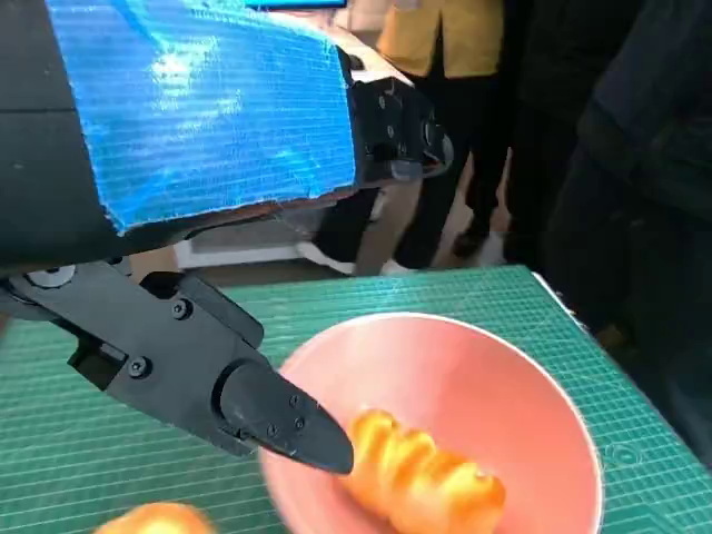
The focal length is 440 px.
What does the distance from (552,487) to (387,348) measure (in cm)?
14.4

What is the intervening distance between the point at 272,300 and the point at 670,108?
46.9 cm

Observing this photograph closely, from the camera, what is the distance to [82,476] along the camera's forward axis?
1.026 ft

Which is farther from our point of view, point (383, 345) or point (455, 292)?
point (455, 292)

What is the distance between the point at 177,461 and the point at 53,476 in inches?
3.31

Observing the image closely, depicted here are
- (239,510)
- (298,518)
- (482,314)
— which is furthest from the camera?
(482,314)

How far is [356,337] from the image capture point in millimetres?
336

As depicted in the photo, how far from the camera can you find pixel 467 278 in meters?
0.54

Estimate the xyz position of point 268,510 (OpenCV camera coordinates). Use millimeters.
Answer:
(-61, 170, 306)

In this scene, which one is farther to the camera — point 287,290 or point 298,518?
point 287,290

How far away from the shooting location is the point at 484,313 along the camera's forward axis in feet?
1.61

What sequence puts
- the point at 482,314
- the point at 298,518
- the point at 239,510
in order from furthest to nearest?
the point at 482,314
the point at 239,510
the point at 298,518

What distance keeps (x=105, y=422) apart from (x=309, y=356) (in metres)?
0.18

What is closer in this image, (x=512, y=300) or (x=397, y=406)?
(x=397, y=406)

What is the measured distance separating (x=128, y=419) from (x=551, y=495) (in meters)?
0.32

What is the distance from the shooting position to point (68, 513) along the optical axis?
292mm

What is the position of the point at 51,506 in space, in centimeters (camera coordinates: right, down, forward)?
(-20.7, 16.2, 29.5)

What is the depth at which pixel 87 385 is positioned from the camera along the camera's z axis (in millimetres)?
376

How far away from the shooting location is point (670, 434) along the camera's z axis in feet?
1.23

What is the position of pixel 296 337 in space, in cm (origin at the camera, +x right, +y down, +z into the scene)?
(-5.9, 6.9, 44.5)

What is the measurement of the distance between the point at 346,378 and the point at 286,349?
0.352 feet

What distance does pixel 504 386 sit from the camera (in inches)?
12.49

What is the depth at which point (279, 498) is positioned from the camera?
0.712 ft
